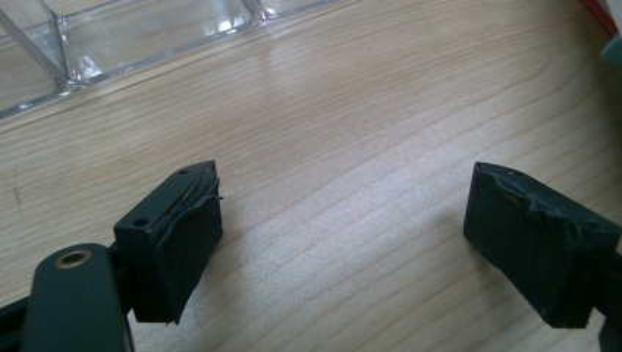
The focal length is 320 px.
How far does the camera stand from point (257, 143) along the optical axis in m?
0.116

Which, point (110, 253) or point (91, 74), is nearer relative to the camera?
point (110, 253)

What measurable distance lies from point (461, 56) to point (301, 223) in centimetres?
10.0

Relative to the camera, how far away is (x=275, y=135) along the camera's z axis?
0.118m

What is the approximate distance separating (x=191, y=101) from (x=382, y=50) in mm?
82

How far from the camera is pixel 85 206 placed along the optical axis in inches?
4.15

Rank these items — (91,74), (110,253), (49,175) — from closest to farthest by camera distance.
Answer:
1. (110,253)
2. (49,175)
3. (91,74)

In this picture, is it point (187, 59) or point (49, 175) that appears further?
point (187, 59)

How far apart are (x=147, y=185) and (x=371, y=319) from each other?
0.084 meters

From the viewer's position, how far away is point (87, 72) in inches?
5.22

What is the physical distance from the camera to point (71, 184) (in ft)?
0.359

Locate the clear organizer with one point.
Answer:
(88,44)

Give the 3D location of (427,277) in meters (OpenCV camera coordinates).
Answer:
(0.035, 0.030, 0.094)

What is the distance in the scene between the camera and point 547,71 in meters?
0.131

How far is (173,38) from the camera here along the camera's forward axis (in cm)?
14.1

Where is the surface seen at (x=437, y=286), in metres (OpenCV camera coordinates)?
(0.037, 0.033, 0.093)

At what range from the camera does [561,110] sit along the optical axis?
12.2 centimetres

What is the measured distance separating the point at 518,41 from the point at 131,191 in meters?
0.169
